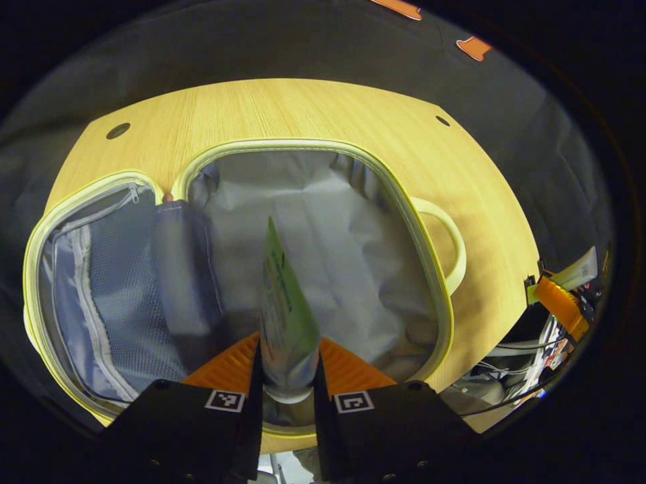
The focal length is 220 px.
the spot at (x=382, y=366) z-depth:
0.181 m
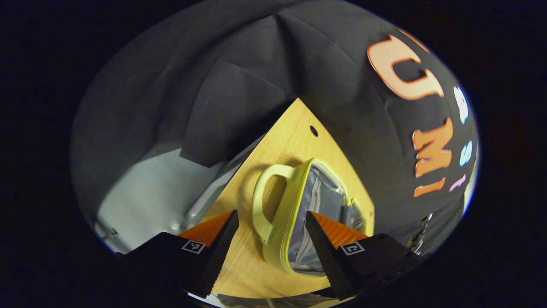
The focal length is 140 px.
the spot at (x=316, y=147) z-depth:
0.477 m
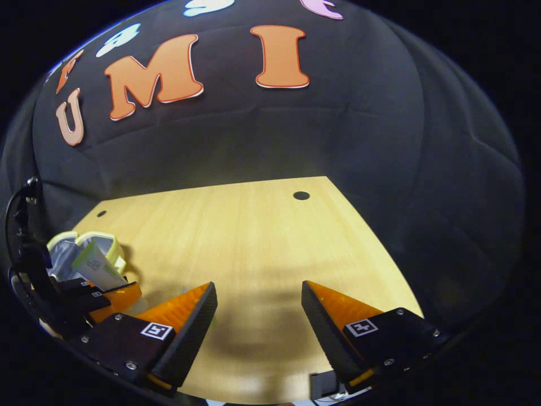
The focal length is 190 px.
the open suitcase at (x=112, y=248) z-depth:
0.296 m
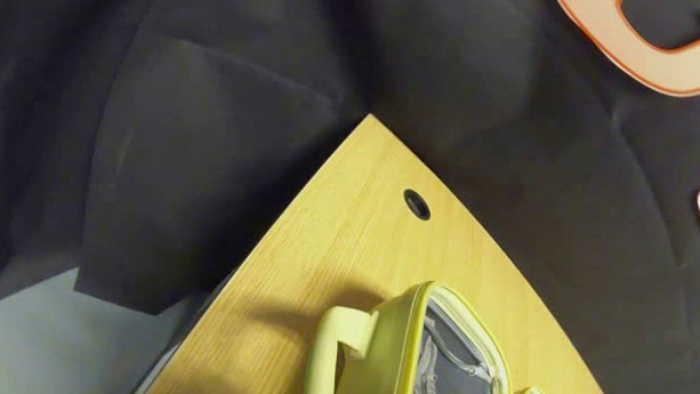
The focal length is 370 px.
the handle at (x=322, y=364) z-depth:
0.151 m
